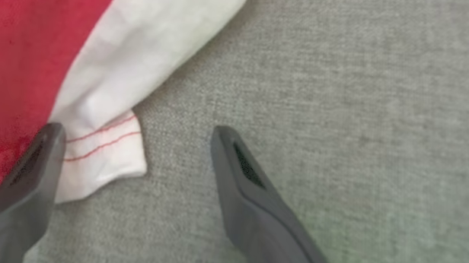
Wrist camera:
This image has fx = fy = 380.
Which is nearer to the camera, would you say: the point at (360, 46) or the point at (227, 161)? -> It's the point at (227, 161).
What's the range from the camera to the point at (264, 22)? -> Around 119mm.
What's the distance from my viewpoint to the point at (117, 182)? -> Its depth is about 113mm.
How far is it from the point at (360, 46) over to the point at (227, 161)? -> Around 55mm.
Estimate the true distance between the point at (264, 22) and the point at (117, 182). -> About 68mm apart.
